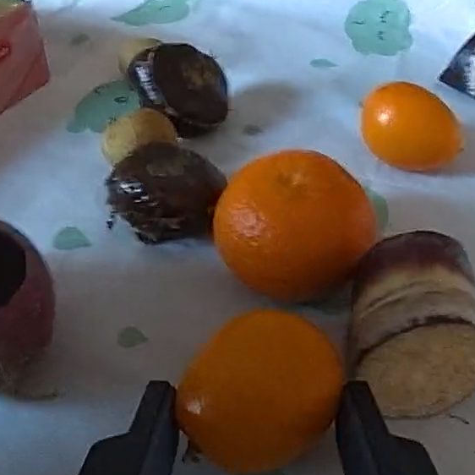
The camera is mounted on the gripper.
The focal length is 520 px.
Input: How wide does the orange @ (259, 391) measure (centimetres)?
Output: 3.8
